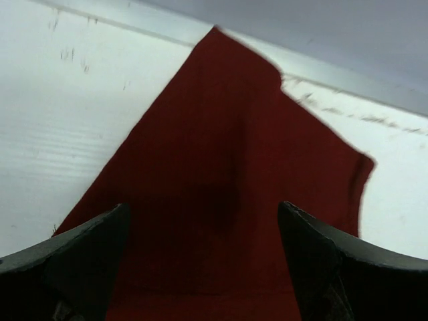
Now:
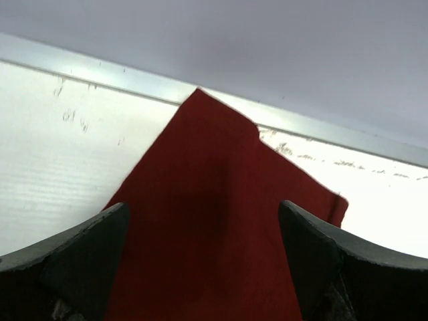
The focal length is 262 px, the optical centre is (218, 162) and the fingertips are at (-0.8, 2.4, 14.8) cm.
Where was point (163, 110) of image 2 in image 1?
[174, 51]
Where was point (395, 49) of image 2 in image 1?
out of view
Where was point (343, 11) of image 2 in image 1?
out of view
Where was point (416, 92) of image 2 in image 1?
out of view
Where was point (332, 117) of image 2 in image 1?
[363, 68]
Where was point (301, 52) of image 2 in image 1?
out of view
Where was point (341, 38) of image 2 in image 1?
out of view
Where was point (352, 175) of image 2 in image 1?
[383, 133]
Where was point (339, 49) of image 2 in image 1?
out of view
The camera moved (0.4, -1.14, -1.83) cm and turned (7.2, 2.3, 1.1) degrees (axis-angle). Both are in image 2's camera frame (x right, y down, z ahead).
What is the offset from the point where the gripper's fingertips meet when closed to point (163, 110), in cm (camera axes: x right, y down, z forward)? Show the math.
In image 1: (174, 51)
Lens distortion: small
Without the rotation = (174, 51) rotated by (-7.2, -2.3, -1.1) degrees = (164, 88)
Shift in y = 88 - 110 = -22 px
Pixels from centre = 88 - 162 = -74 px
Depth = (focal length × move down - pixels from centre × move ahead) / shift = (262 × (-1.14) - (-74) × (-1.83)) / (-22) = (-298.68 - 135.42) / (-22) = -434.1 / (-22) = 19.7 cm
Right of the camera = (x - centre x) × depth / focal length = (163 - 218) × 19.7 / 262 = -4.1 cm
Down from the camera = (y - centre y) × depth / focal length = (110 - 162) × 19.7 / 262 = -3.9 cm
From the fingertips = (right, down, depth) - fingertips = (-4.1, -3.9, 19.7) - (-0.8, 2.4, 14.8) = (-3.3, -6.3, 4.9) cm
Is that point where the fingertips would close? no
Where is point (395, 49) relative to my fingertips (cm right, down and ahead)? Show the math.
In image 1: out of view, so can't triangulate
Depth ≈ 15.9 cm
Right of the camera ≈ 10.9 cm
Down from the camera ≈ -7.0 cm
From the fingertips = (right, down, depth) - fingertips = (10.9, -7.0, 15.9) - (-0.8, 2.4, 14.8) = (11.7, -9.4, 1.1) cm
Is that point where the fingertips would close? no
